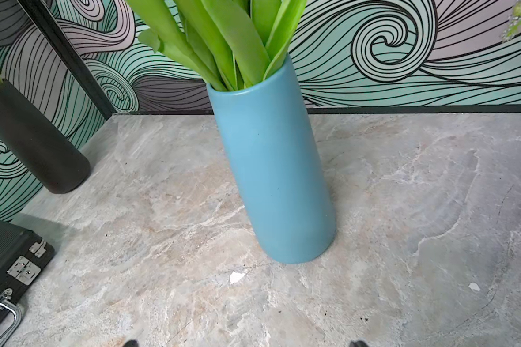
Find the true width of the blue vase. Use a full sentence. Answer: A grasp on the blue vase requires a jaw opening of about 8.1 cm.
